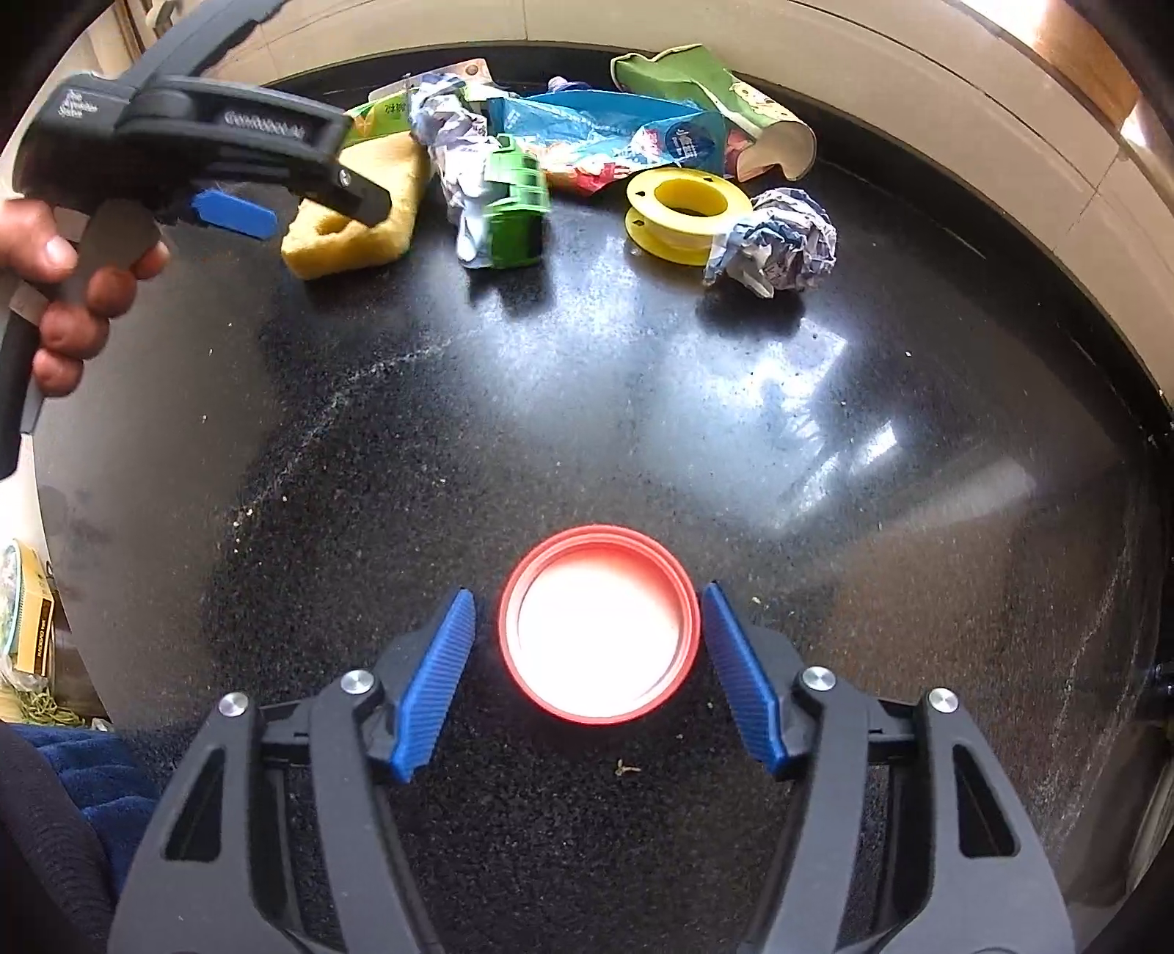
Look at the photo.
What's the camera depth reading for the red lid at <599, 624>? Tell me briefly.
Depth: 11.3 cm.
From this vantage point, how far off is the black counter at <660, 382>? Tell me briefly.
Approximately 15.1 cm.
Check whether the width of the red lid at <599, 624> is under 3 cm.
No.
